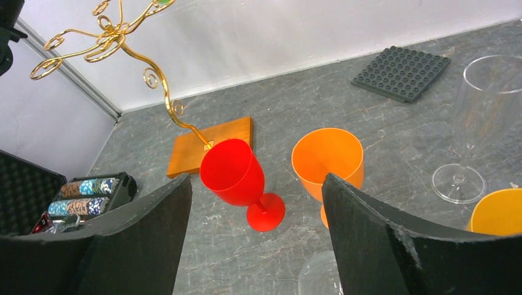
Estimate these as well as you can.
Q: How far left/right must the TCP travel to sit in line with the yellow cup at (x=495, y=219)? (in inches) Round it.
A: right by 9 in
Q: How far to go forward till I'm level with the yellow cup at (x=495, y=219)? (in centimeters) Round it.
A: 2 cm
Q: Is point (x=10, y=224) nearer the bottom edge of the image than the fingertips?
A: yes
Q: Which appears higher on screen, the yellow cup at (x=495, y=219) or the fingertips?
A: the fingertips
